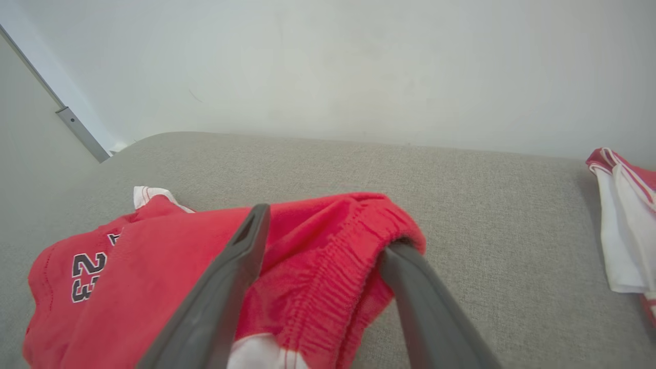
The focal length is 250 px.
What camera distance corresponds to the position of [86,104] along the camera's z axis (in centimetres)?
84.3

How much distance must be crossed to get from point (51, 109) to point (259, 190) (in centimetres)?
98.8

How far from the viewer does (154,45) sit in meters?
0.56

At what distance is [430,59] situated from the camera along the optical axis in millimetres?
366

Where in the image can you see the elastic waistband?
[339,266]

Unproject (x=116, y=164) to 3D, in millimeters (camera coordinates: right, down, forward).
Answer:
(-363, -31, 422)

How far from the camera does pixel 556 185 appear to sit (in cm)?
22.8

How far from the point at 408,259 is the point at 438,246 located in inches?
5.31

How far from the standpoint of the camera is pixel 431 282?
0.07 metres

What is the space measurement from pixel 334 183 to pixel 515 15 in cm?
30.5

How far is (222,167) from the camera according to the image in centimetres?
33.5

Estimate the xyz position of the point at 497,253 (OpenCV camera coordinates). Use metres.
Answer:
(0.125, 0.053, 0.182)

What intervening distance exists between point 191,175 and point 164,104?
0.48 meters

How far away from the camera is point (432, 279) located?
6.9 cm

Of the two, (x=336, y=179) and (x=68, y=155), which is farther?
(x=68, y=155)

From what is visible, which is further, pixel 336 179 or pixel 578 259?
pixel 336 179

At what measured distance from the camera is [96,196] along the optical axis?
34.4cm

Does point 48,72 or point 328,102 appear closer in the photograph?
point 328,102
